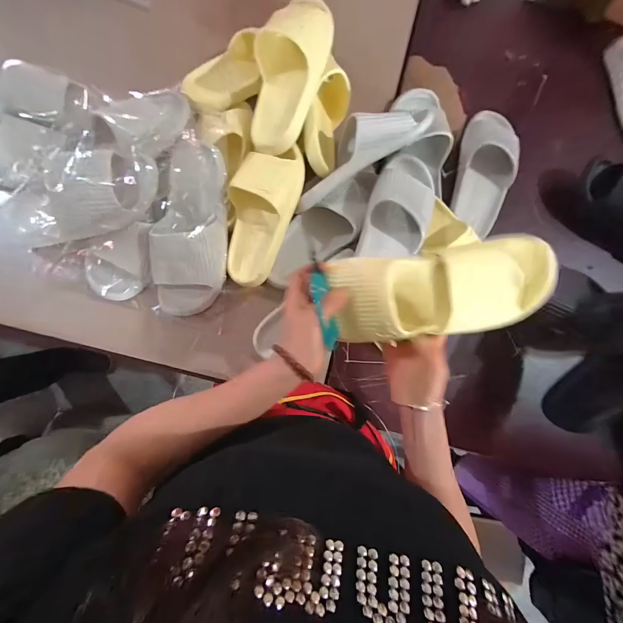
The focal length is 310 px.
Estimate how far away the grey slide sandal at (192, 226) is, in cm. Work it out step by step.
Opposite edges: (188, 137), (188, 316)
Physical size ≈ 29.2 cm
Apparent size = 316 − 137 = 179 px
Depth = focal length × physical size ÷ apparent size = 310 × 29.2 ÷ 179 = 50.6 cm
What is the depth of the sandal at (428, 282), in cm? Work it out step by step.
Opposite edges: (337, 313), (557, 281)
Physical size ≈ 26.0 cm
Apparent size = √((557 − 337)² + (313 − 281)²) = 222 px
Depth = focal length × physical size ÷ apparent size = 310 × 26.0 ÷ 222 = 36.3 cm
